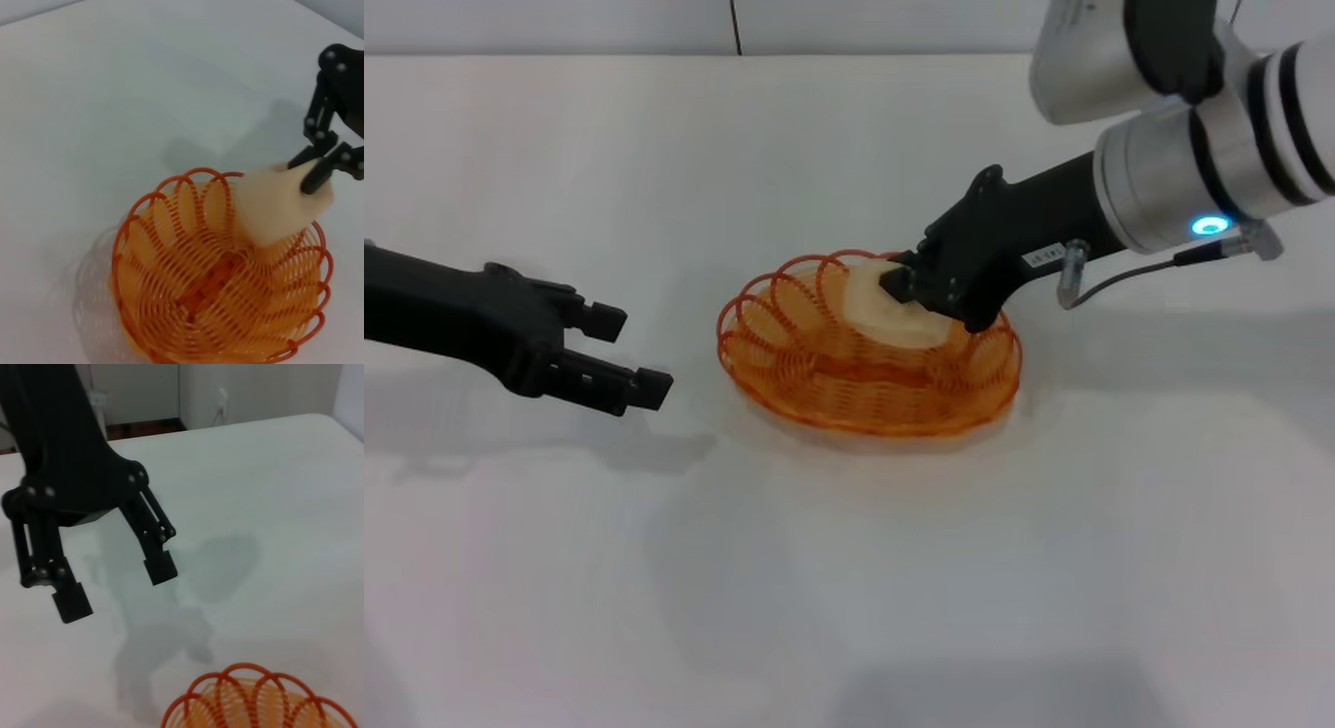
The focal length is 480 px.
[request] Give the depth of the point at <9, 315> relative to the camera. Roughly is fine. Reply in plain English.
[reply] The camera sees the point at <9, 315> at a depth of 11 in.
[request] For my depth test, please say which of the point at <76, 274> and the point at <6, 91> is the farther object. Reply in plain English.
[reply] Out of the point at <76, 274> and the point at <6, 91>, the one further from the camera is the point at <6, 91>.
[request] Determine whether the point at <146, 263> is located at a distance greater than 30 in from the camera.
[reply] no
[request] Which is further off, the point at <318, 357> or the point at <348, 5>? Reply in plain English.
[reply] As for the point at <318, 357> and the point at <348, 5>, the farther away is the point at <348, 5>.
